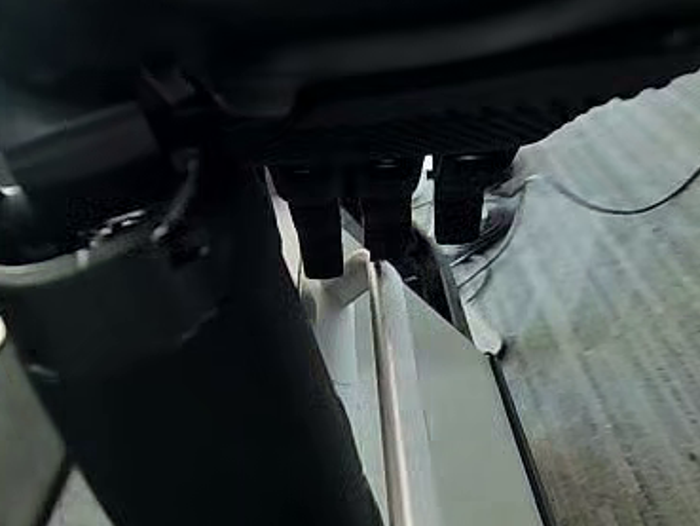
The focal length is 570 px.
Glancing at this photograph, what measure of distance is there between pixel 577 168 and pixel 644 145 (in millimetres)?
117

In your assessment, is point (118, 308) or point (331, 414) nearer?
point (118, 308)

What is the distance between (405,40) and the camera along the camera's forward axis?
5.4 centimetres

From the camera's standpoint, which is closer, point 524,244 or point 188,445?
point 188,445

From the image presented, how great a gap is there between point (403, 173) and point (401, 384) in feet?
0.242

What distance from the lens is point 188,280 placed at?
0.221ft

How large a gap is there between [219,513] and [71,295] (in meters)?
0.040

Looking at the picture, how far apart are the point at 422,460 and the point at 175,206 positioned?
111 millimetres

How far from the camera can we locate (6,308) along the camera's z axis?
0.064 meters

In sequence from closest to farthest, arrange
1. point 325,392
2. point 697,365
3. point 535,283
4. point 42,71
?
point 42,71 → point 325,392 → point 697,365 → point 535,283

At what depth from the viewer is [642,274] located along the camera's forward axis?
84.3cm

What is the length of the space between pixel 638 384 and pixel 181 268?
0.778 meters

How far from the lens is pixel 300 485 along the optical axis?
0.283 feet

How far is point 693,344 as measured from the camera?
71.8 cm

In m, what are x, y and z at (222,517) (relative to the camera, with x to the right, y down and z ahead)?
(-0.019, 0.038, 0.082)

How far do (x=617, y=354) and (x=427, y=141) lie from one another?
79.7 cm

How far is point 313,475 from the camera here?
0.088 meters

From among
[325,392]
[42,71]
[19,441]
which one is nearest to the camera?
[42,71]

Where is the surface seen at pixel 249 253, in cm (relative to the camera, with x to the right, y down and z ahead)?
(-1.3, -0.1, 7.3)

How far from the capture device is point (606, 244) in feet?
3.058

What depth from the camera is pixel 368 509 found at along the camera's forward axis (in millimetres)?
103

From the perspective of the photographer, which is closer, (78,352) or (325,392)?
(78,352)

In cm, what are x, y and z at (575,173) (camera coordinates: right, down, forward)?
(41.1, -15.9, 110.9)
